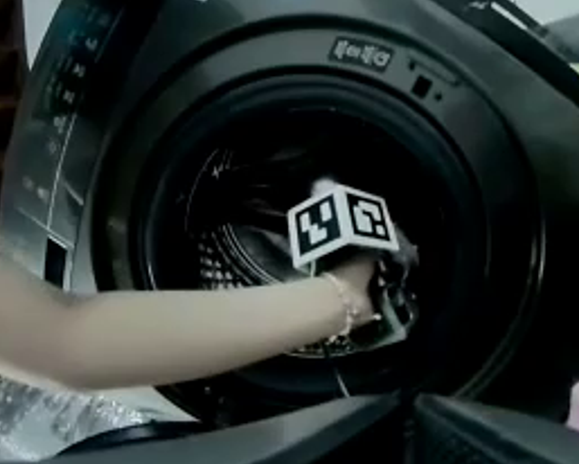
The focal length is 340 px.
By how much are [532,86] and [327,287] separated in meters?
0.30

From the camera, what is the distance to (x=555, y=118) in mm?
274

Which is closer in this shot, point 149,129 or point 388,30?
point 388,30

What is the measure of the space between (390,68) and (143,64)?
0.765 ft

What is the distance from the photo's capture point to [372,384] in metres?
0.41

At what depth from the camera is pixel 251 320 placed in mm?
289

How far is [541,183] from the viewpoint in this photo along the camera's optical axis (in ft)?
0.96

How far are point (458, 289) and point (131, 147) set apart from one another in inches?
14.84

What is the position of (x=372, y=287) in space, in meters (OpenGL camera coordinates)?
(0.082, -0.056, -0.334)

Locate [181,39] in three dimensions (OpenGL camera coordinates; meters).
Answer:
(-0.108, 0.173, -0.303)

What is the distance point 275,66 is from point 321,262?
18.7 cm

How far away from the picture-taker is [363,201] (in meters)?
0.32

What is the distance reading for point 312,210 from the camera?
0.32 metres

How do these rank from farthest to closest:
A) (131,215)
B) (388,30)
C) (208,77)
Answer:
(131,215), (208,77), (388,30)

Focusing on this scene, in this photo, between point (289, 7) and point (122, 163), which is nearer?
point (289, 7)

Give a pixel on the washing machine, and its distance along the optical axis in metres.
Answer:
(253,77), 0.314 metres

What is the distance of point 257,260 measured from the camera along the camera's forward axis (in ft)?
2.75

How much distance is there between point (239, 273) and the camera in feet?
2.68
